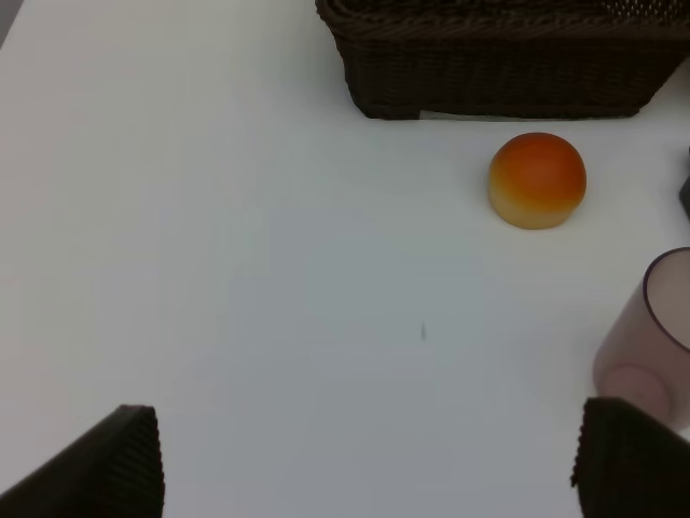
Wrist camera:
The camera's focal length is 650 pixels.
<question>If the dark basket seen at (507, 76) gets towed away from the middle of the image, which side goes last, left or right?</question>
<answer>Left.</answer>
<question>Which half of the photo should I crop off to keep the peach seen at (538, 179), left or right?</question>
<answer>Left.</answer>
<question>To wedge a folded napkin into the gap between the peach seen at (538, 179) and the mauve cup seen at (652, 329), which side of the mauve cup seen at (652, 329) should it go against, from the camera's view: right or left?</question>
<answer>Left.</answer>
